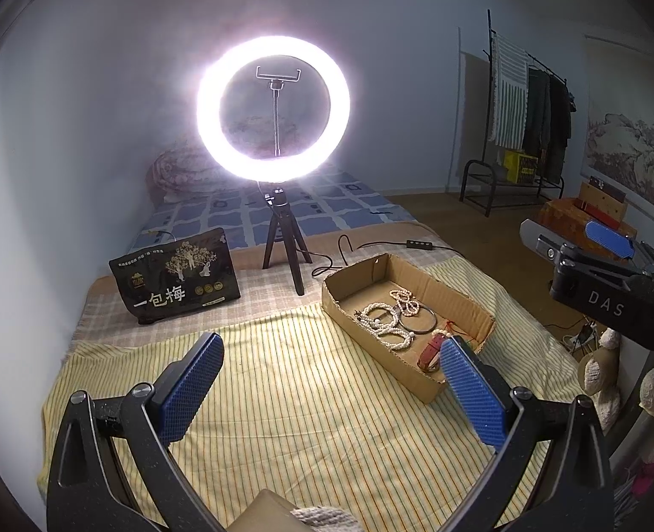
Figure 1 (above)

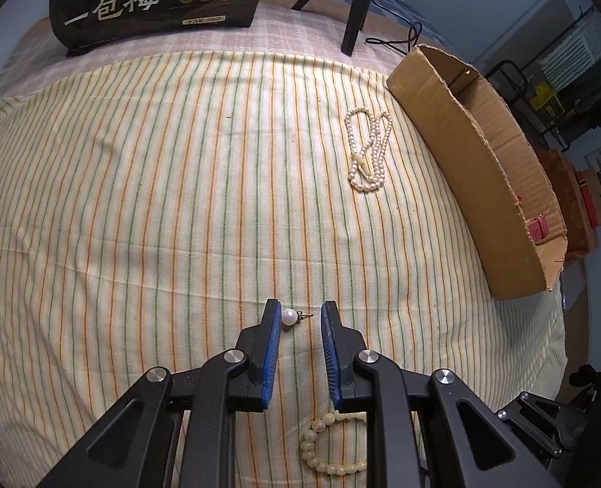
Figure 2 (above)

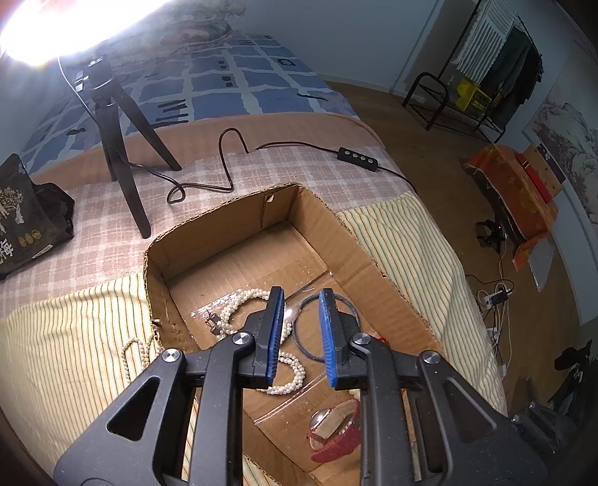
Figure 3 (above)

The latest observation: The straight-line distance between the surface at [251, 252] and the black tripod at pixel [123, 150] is 18cm.
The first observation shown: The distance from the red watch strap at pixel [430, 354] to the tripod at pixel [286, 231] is 33cm.
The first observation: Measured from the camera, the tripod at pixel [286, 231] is 49cm away.
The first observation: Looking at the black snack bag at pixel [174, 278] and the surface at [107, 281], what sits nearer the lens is the black snack bag at pixel [174, 278].
